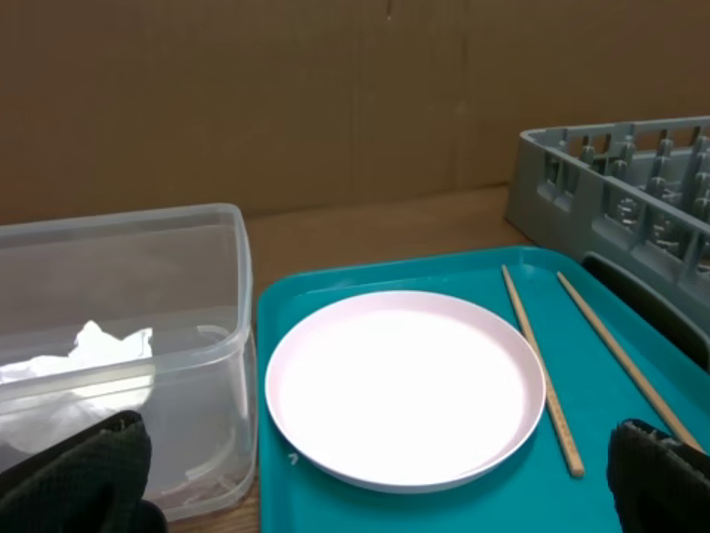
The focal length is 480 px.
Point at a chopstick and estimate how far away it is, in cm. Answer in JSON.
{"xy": [576, 465], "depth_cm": 27.9}
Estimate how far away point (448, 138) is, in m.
0.631
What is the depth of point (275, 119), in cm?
55.7
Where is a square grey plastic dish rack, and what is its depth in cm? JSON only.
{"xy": [691, 182], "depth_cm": 59.7}
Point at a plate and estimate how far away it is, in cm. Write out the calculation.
Location: (404, 376)
Edge pixels: (265, 392), (545, 392)
Size in pixels = 545 - 265 = 280 px
Physical size ≈ 18.1 cm
Depth = focal length × physical size / size in pixels = 480 × 18.1 / 280 = 31.0 cm
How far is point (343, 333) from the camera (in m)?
0.377
